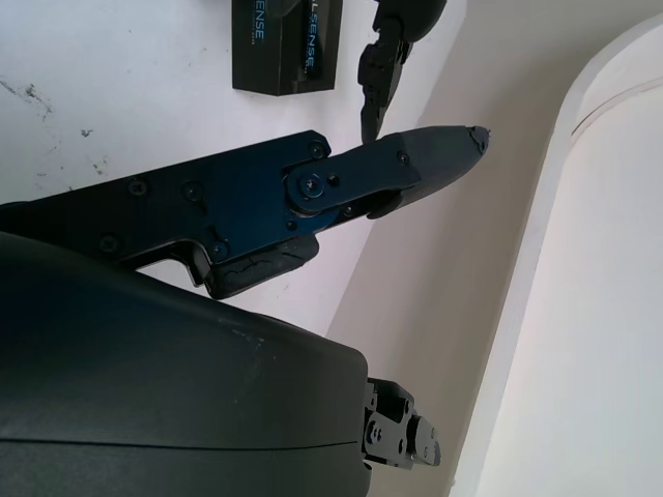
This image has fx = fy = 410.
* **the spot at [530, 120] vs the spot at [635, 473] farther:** the spot at [530, 120]
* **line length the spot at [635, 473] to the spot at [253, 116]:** 60 cm
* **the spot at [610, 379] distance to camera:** 53 cm
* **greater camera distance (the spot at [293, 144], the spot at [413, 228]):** the spot at [413, 228]
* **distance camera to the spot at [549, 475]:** 49 cm
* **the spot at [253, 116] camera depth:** 26 cm
